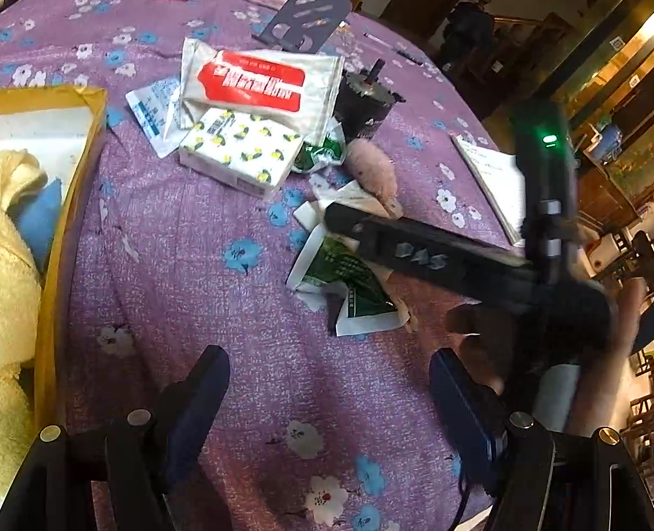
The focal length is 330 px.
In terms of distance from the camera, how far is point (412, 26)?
11.986 ft

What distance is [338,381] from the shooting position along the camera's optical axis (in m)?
0.180

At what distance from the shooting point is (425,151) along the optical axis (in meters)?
0.377

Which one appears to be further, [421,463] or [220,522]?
[421,463]

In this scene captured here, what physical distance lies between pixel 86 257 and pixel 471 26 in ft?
11.102

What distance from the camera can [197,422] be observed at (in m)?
0.080

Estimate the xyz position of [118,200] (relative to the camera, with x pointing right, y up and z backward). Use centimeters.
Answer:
(-12.9, 4.1, -17.5)

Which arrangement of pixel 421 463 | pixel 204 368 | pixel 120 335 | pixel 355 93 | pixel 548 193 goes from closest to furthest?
pixel 204 368
pixel 548 193
pixel 120 335
pixel 421 463
pixel 355 93

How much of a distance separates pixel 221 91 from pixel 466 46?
3.334m

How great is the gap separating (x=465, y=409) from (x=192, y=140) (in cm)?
20.7

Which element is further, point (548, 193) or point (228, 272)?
point (228, 272)

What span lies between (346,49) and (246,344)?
19.47 inches

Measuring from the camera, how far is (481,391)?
83mm

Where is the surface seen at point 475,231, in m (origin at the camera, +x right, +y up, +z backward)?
(0.156, 0.036, -0.325)

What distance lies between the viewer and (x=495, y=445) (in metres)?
0.063

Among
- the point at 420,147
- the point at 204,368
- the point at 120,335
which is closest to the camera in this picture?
the point at 204,368

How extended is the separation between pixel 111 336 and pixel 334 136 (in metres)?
0.214

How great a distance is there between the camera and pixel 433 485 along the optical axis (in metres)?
0.157

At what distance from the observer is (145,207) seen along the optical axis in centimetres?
18.1

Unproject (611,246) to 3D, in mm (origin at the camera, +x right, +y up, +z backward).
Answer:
(2816, 204, -2406)

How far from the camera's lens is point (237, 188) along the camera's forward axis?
0.214m

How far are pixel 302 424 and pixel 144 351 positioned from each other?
0.087 m

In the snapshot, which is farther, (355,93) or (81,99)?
(355,93)
